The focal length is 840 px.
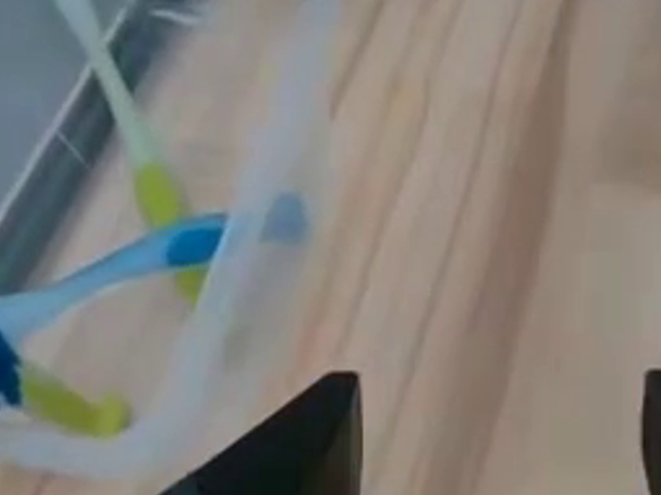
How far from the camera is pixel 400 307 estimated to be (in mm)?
455

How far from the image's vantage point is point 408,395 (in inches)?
16.87

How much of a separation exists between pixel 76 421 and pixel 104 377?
34 millimetres

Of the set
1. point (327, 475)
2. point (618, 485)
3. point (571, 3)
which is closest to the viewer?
point (327, 475)

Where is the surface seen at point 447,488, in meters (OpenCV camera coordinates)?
(0.057, 0.117, 0.402)

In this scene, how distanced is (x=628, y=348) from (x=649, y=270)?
50 mm

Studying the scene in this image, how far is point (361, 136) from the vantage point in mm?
520

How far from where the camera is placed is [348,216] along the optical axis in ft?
1.61

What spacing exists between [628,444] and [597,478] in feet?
0.08

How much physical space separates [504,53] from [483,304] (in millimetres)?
183

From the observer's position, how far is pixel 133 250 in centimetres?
39.3

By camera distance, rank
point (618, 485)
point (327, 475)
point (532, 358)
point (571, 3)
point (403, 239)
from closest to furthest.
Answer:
1. point (327, 475)
2. point (618, 485)
3. point (532, 358)
4. point (403, 239)
5. point (571, 3)

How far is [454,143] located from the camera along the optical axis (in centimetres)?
50.7

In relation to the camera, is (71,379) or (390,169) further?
(390,169)

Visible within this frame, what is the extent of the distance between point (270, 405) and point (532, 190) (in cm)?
19.4

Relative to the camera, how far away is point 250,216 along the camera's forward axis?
0.32 metres

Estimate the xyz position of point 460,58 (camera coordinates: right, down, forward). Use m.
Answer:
(0.086, -0.123, 0.542)

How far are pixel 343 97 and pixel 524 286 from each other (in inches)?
6.85

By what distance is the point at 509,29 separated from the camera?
0.55m

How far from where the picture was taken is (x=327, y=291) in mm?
466

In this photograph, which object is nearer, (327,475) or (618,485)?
(327,475)

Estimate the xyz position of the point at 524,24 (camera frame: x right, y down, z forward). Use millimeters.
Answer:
(130, -148, 550)

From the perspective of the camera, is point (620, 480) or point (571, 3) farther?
point (571, 3)
